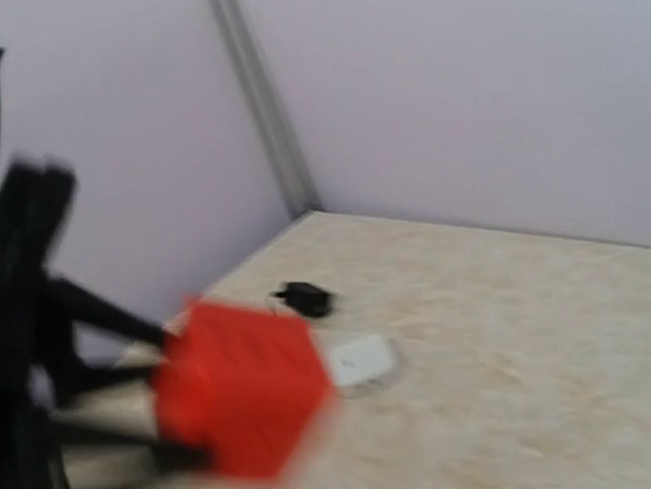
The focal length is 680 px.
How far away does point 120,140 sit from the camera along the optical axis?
825 mm

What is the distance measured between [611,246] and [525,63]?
0.683ft

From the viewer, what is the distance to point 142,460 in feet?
0.807

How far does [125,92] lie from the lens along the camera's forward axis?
821mm

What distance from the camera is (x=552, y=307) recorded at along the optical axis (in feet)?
2.029

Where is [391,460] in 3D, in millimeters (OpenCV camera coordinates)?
(52, 170, 518)

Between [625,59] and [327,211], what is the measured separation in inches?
20.85

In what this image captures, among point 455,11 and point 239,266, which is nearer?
point 455,11

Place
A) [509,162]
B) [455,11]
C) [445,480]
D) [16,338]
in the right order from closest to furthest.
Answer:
[16,338] < [445,480] < [455,11] < [509,162]

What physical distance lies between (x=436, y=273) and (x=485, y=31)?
0.262m

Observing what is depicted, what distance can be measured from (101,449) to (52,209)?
0.089 m

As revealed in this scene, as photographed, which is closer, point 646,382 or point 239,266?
point 646,382

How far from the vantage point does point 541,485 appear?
0.448 meters

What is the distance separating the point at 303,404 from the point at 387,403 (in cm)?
33.0

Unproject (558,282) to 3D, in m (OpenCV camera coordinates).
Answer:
(0.230, 0.037, 0.649)

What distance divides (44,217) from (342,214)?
0.793 metres

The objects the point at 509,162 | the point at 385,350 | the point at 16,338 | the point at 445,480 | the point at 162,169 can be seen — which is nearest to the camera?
the point at 16,338

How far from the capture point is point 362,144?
2.876 ft

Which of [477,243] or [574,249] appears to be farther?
[477,243]

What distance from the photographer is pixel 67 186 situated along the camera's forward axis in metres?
0.217

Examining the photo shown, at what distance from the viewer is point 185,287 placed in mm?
919

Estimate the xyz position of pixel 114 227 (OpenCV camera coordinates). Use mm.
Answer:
(-265, -22, 834)

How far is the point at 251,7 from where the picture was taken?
0.880 metres
